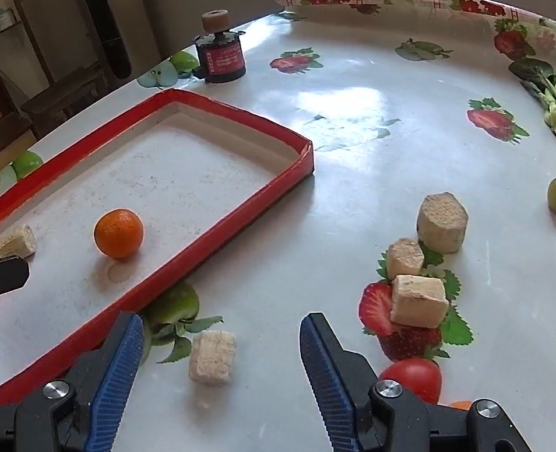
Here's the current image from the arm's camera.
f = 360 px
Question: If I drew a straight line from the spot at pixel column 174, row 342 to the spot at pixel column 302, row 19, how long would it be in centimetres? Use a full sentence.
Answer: The distance from the spot at pixel column 174, row 342 to the spot at pixel column 302, row 19 is 59.4 cm.

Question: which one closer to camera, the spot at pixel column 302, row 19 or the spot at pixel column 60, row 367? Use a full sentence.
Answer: In this photo, of the spot at pixel column 302, row 19 and the spot at pixel column 60, row 367, the one closer to the camera is the spot at pixel column 60, row 367.

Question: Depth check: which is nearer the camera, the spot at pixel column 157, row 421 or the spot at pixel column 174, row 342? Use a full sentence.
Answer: Of the spot at pixel column 157, row 421 and the spot at pixel column 174, row 342, nearest the camera position is the spot at pixel column 157, row 421.

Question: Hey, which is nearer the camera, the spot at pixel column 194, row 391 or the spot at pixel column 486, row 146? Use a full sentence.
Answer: Between the spot at pixel column 194, row 391 and the spot at pixel column 486, row 146, the one more in the foreground is the spot at pixel column 194, row 391.

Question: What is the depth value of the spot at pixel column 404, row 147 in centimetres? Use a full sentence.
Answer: The z-distance from the camera to the spot at pixel column 404, row 147 is 30.7 cm.

